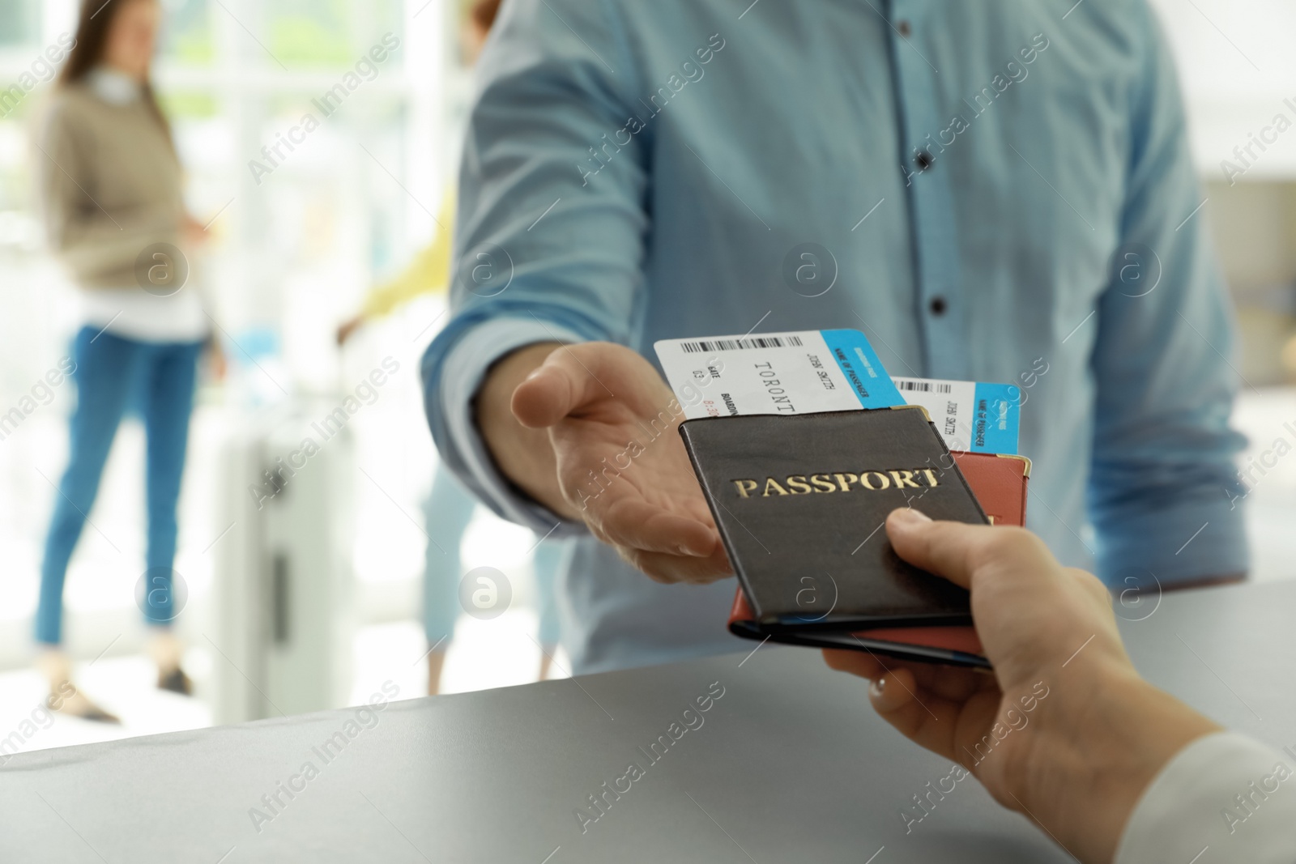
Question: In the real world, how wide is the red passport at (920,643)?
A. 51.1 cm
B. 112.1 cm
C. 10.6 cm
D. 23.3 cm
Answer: C

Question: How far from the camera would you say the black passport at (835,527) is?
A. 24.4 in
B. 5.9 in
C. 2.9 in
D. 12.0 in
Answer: A

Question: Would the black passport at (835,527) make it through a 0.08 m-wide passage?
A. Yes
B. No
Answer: B

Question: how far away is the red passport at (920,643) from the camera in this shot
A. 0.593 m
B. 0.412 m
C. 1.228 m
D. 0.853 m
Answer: A

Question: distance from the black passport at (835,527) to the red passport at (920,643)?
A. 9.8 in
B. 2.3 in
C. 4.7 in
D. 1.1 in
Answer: B

